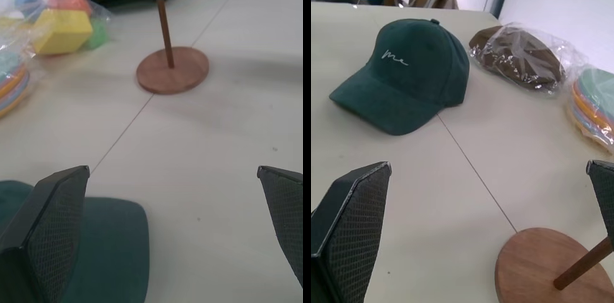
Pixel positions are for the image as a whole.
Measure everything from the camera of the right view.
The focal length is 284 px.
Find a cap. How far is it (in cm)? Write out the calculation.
Pixel: (406, 72)
Endpoints: (373, 51), (445, 108)
Size in pixels = √((445 - 373)² + (108 - 51)²) = 92 px
Physical size ≈ 15.1 cm
Depth = focal length · physical size / size in pixels = 284 · 15.1 / 92 = 46.6 cm
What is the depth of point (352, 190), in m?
0.074
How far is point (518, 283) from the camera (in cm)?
31.3
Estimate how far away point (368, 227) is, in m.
0.079
